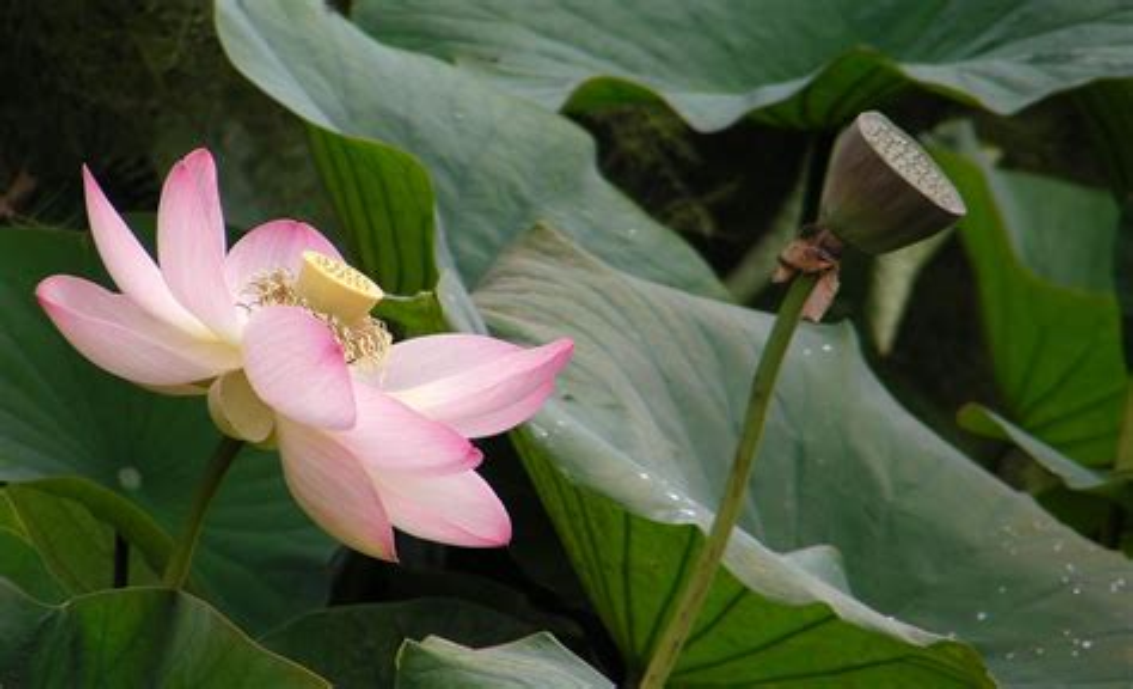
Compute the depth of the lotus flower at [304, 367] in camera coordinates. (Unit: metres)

1.465 m

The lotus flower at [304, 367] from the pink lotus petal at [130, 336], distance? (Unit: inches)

3.2 in

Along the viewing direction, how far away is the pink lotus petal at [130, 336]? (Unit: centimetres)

148.1 cm

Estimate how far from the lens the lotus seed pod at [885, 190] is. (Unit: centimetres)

144.2 cm

